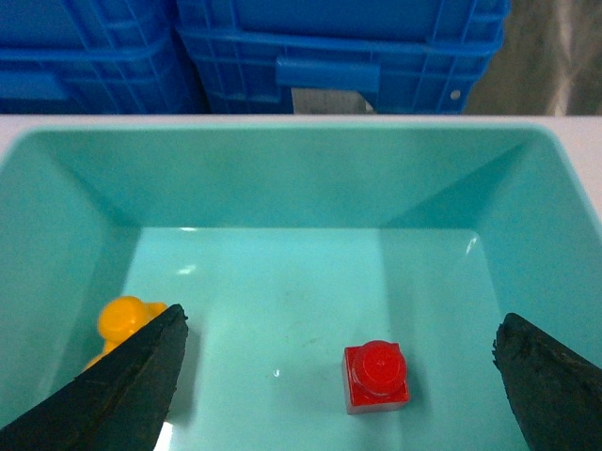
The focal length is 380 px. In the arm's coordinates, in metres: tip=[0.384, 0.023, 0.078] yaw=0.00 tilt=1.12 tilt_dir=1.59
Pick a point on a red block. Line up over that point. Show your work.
Red block: pixel (376, 377)
Going straight down, the gripper lands at: (333, 413)
Gap right in the picture ≈ 0.020 m
Gap up in the picture ≈ 0.008 m
Picture right, in the arm's axes = (cos(yaw), sin(yaw)) = (cos(0.00), sin(0.00)) = (1.000, 0.000)
Picture up, in the arm's axes = (-sin(yaw), cos(yaw)) = (0.000, 1.000)
Move = gap right × picture right + gap up × picture up = 0.020 × (1.000, 0.000) + 0.008 × (0.000, 1.000) = (0.020, 0.008) m
Target = tip + move = (0.384, 0.023) + (0.020, 0.008) = (0.404, 0.031) m
Length of the move = √(0.020² + 0.008²) = 0.022 m
Lined up already (within 0.02 m)? 0.022 ≥ 0.02, so no
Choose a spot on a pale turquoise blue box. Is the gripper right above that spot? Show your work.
Pale turquoise blue box: pixel (283, 179)
Going straight down, the gripper lands at: (333, 413)
Gap right in the picture ≈ -0.031 m
Gap up in the picture ≈ 0.133 m
Picture right, in the arm's axes = (cos(yaw), sin(yaw)) = (cos(0.00), sin(0.00)) = (1.000, 0.000)
Picture up, in the arm's axes = (-sin(yaw), cos(yaw)) = (0.000, 1.000)
Move = gap right × picture right + gap up × picture up = -0.031 × (1.000, 0.000) + 0.133 × (0.000, 1.000) = (-0.031, 0.133) m
Target = tip + move = (0.384, 0.023) + (-0.031, 0.133) = (0.353, 0.156) m
Length of the move = √((-0.031)² + 0.133²) = 0.137 m
Lined up (within 0.02 m)? 0.137 ≥ 0.02, so no
